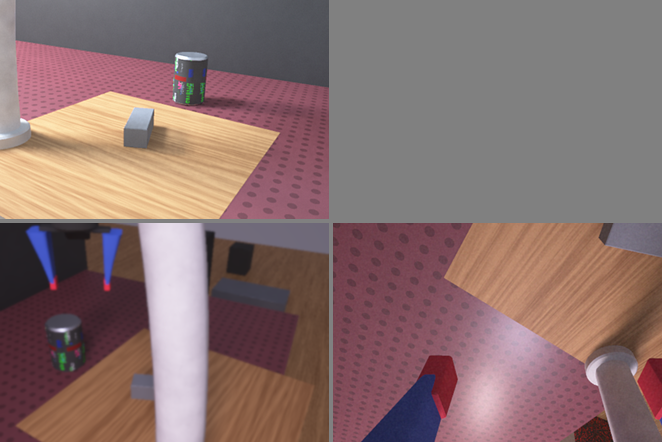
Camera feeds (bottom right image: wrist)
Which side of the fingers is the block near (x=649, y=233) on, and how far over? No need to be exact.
Right by 5 inches
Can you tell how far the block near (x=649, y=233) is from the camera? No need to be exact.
10 inches
